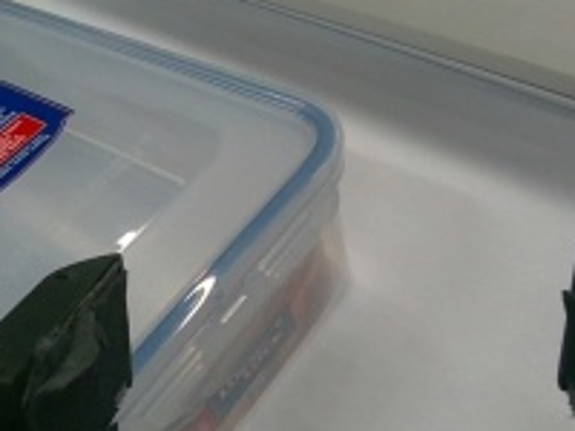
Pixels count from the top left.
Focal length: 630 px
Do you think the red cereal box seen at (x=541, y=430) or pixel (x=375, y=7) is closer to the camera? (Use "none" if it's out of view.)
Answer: none
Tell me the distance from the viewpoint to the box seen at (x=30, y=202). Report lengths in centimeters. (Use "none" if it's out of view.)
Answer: 16.4 centimetres
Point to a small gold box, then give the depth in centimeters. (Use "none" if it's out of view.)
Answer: none
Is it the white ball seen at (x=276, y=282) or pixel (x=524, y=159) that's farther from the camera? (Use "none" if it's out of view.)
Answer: none
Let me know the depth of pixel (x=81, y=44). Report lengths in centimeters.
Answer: 20.1 centimetres
